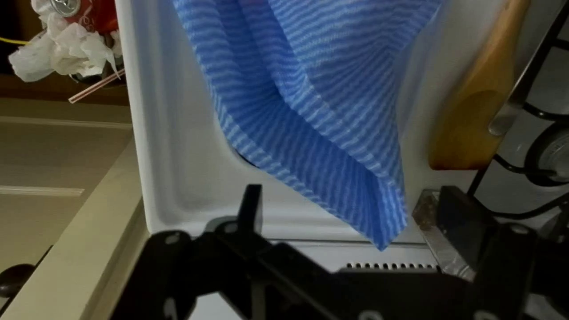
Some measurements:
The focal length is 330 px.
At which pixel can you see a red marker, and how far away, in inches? No red marker in view, so I can't say.
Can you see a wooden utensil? Yes.
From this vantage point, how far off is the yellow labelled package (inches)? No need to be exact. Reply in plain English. I can't spot any yellow labelled package.
